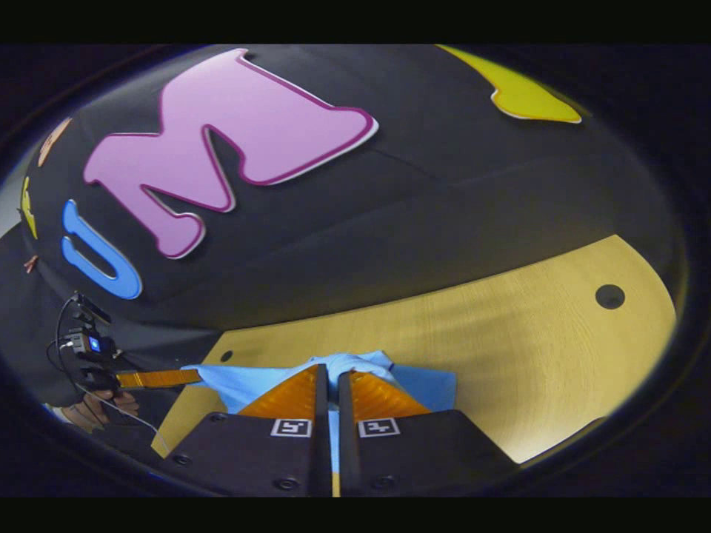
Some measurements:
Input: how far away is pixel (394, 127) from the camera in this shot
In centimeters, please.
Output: 19.7 centimeters
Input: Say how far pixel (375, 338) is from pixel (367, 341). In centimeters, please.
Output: 1.5 centimeters
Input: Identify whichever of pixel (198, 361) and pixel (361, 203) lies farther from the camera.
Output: pixel (198, 361)
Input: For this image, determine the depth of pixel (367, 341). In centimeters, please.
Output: 39.0 centimeters
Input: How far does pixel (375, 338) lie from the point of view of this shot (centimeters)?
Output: 38.8 centimeters
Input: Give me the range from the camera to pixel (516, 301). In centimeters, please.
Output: 29.2 centimeters
